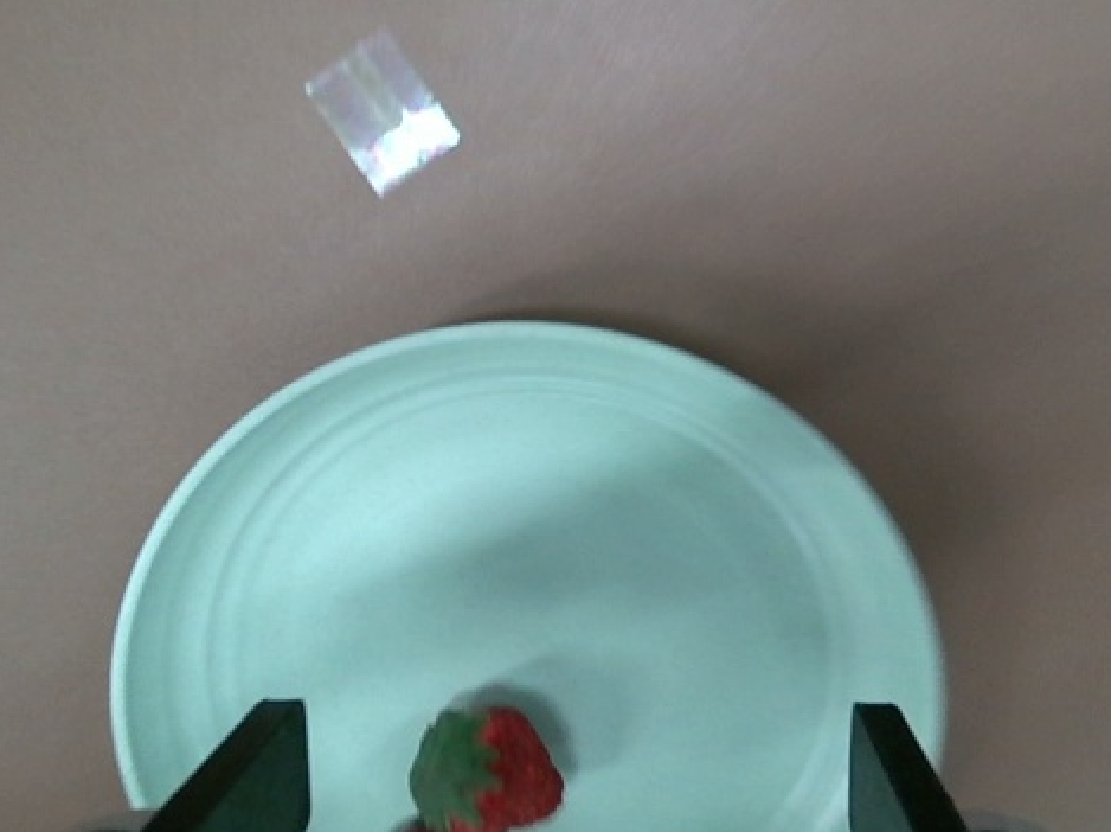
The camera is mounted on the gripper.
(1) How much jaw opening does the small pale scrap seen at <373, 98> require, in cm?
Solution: About 2.4 centimeters.
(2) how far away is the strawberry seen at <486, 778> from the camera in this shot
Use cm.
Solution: Close to 22.4 centimeters.
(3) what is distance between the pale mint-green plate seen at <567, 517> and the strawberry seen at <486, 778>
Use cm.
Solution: 6.6 centimeters
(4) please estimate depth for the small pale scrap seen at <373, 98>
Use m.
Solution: The depth is 0.215 meters.
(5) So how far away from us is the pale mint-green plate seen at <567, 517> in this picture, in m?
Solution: 0.231 meters.
